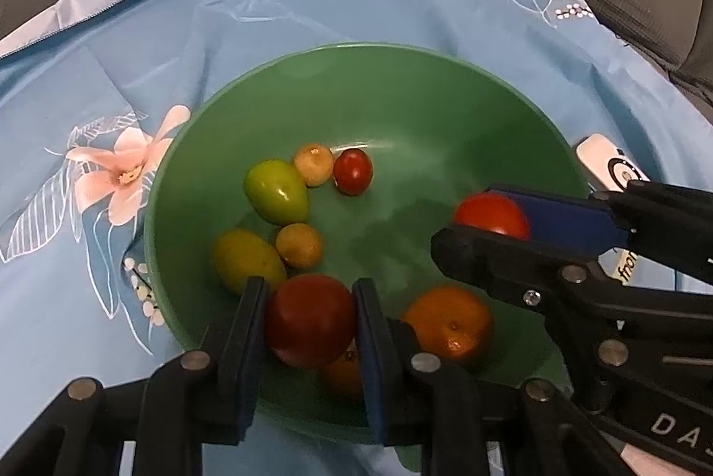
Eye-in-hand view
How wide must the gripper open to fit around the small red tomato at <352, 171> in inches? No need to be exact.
1
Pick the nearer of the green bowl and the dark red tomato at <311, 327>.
dark red tomato
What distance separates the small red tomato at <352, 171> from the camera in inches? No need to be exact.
9
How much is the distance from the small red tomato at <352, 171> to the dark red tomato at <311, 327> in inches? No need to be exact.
6
